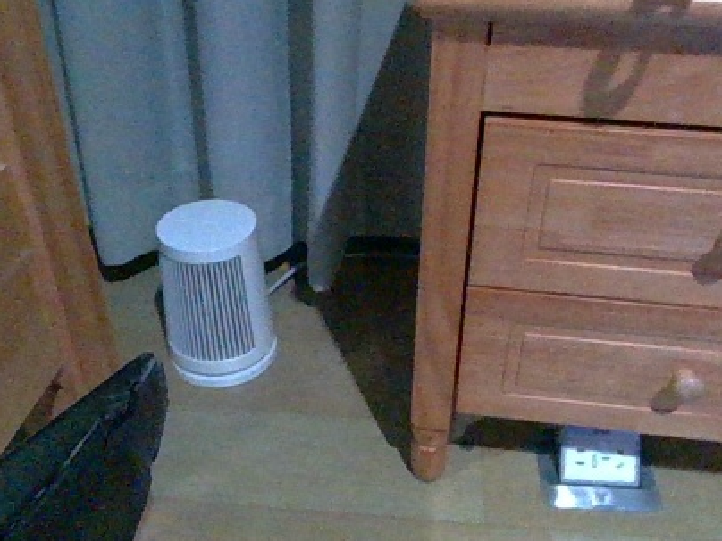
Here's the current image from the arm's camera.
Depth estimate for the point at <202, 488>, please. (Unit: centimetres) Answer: Around 74 cm.
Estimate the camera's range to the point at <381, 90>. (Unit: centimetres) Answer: 86 cm from the camera.
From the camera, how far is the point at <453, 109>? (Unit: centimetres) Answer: It's about 47 cm away.
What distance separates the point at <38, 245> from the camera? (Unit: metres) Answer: I'd say 0.53 m.
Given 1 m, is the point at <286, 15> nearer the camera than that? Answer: Yes.
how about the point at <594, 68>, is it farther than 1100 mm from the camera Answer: No.
